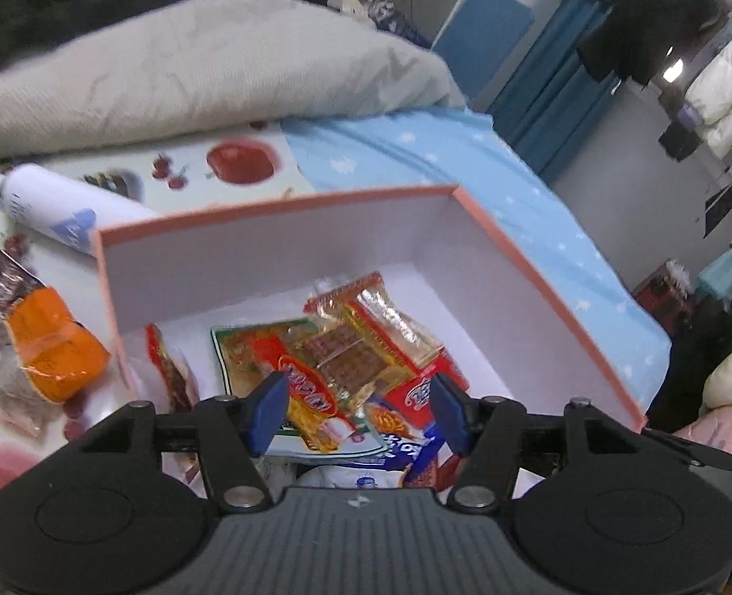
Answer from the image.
How far does the camera sit from the box at [277, 253]? Round it.
Answer:
Approx. 30 centimetres.
is the camera less than 60 centimetres away from the white bottle at [47, 204]
Answer:
Yes.
Report the depth value at point [641, 352]. Round it.
Answer:
Approx. 58 centimetres.
Tell me how far into the scene point [50, 255] sits, measured from the camera. Round it.
Answer:
Approx. 27 centimetres.
whats closer to the camera the fruit-print cloth at [235, 170] or the blue-and-white packet at [398, 450]
Answer:
The blue-and-white packet.
